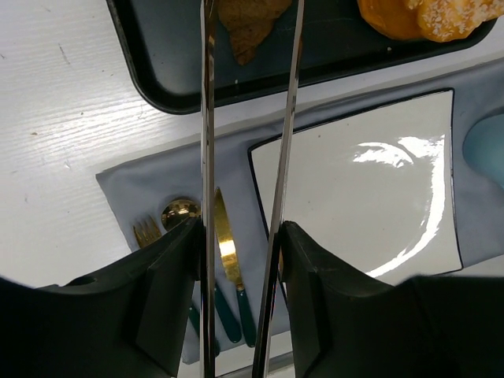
Question: Does the bread near (435, 20) appear on the left or right relative to the tool tip?
Answer: right

Question: Going 7 cm along the direction the fingers point: short of the bread near (435, 20) still?
Answer: Yes.

